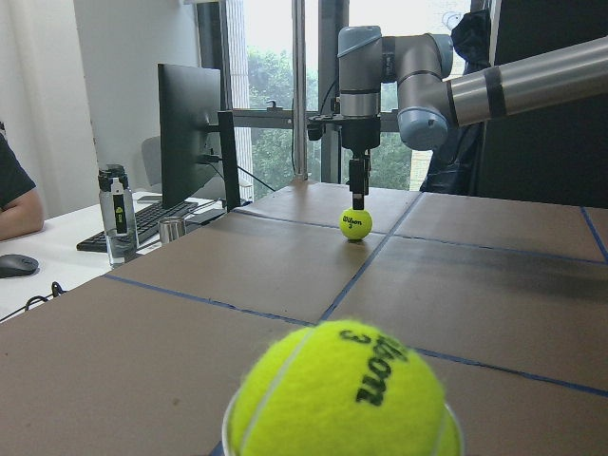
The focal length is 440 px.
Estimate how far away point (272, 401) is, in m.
0.138
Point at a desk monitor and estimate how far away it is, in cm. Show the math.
Pixel: (188, 89)
Edge pixels: (189, 66), (189, 197)
Apparent span = 197 − 66 = 131 px
Actual span ≈ 31.9 cm
Depth = focal length × actual span / apparent span = 440 × 31.9 / 131 = 107.1 cm
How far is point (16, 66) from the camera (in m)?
2.174
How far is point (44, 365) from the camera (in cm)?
52.2
